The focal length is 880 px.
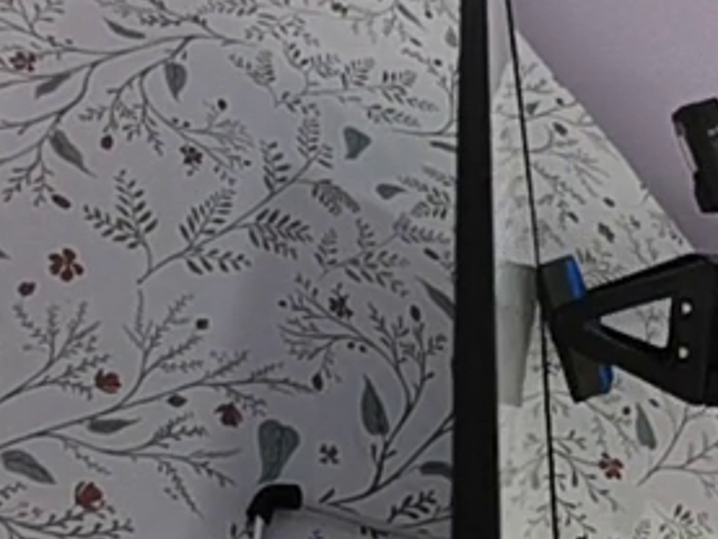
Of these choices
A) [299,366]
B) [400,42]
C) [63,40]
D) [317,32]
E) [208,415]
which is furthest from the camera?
[400,42]

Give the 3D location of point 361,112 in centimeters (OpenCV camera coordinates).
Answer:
(0.1, -10.1, 56.3)

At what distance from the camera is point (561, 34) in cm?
78.7

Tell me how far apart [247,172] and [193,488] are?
0.191m

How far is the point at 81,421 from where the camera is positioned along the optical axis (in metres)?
0.344

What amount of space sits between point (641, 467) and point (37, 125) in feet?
1.266

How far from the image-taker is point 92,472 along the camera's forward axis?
1.093ft

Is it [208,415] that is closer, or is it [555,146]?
[208,415]

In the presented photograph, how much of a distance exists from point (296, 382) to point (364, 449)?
4.4 centimetres

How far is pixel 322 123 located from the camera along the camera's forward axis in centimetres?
53.7

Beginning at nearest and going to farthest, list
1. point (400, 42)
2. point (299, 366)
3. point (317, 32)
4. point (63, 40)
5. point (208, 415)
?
point (208, 415) < point (299, 366) < point (63, 40) < point (317, 32) < point (400, 42)

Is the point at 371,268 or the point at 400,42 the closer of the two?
the point at 371,268

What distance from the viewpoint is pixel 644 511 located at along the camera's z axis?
472mm

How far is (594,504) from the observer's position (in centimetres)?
45.6

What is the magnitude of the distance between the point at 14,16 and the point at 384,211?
0.243 m

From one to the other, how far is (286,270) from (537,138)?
0.288 metres

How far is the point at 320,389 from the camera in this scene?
1.359 ft

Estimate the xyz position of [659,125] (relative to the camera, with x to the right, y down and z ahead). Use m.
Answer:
(0.262, -0.129, 0.739)

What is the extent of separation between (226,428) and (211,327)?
5.2cm

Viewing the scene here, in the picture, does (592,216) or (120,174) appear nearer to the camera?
(120,174)

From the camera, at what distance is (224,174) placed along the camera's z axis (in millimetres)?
469

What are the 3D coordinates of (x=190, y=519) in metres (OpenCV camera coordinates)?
(-0.069, 0.099, 0.342)

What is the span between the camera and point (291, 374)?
1.349 feet
